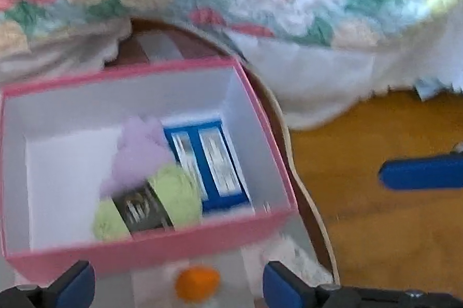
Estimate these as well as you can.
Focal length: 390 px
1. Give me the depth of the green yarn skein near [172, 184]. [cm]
39.3 cm
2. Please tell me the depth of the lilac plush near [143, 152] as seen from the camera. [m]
0.453 m
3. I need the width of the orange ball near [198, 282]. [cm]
4.7 cm
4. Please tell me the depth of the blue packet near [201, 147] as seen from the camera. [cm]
48.4 cm
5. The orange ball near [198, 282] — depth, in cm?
38.6 cm
